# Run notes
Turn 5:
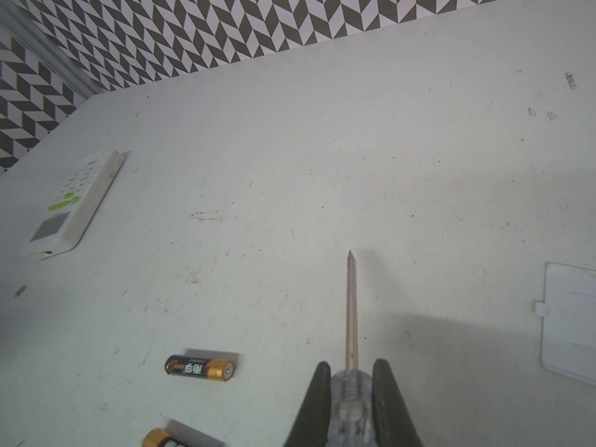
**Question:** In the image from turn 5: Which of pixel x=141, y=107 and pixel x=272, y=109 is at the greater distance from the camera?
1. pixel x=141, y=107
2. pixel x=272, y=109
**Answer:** 1. pixel x=141, y=107

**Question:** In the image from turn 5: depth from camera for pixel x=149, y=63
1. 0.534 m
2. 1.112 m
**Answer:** 1. 0.534 m

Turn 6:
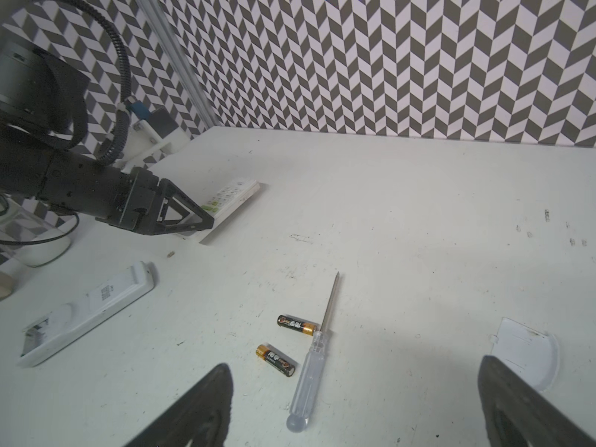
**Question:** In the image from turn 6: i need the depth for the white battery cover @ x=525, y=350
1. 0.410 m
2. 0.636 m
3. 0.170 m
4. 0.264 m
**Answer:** 3. 0.170 m

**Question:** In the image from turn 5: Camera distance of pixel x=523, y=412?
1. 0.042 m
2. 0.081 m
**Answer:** 2. 0.081 m

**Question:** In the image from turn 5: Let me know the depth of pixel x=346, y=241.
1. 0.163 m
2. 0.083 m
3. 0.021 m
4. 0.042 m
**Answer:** 1. 0.163 m

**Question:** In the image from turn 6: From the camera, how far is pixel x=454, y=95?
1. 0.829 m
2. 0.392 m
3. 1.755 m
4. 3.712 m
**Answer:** 2. 0.392 m

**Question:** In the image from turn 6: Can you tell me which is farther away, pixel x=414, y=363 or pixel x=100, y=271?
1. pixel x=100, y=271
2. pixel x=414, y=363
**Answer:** 1. pixel x=100, y=271

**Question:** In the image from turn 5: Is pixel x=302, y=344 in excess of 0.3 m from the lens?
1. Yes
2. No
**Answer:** 2. No

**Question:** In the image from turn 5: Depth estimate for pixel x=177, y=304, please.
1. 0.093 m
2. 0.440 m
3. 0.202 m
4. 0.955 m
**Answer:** 3. 0.202 m

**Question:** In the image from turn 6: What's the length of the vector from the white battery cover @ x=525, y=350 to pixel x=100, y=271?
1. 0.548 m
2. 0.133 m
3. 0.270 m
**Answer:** 1. 0.548 m

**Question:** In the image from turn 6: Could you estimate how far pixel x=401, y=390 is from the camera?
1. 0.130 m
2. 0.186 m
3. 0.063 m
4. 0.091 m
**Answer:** 2. 0.186 m

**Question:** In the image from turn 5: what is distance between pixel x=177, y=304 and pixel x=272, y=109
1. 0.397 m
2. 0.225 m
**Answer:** 2. 0.225 m

